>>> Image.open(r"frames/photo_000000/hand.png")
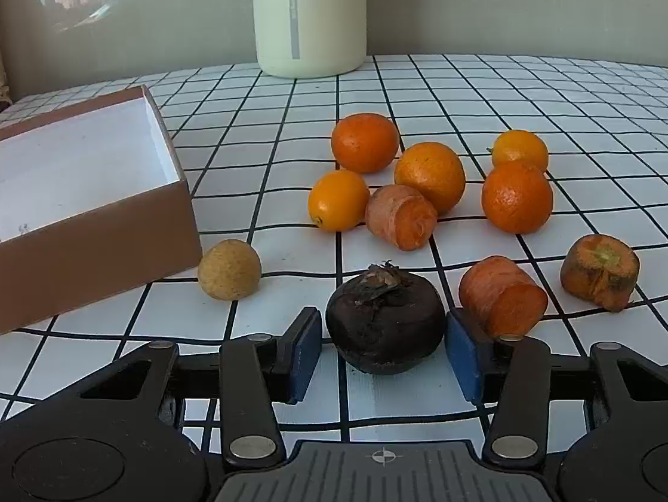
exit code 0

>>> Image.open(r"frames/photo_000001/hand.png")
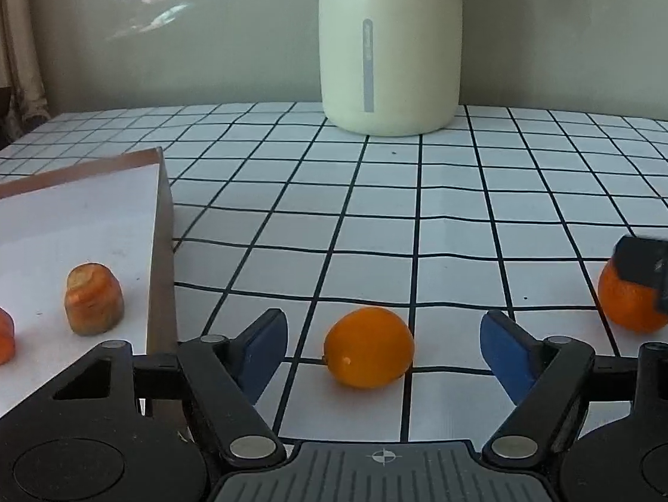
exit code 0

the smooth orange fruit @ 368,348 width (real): 34 mm.
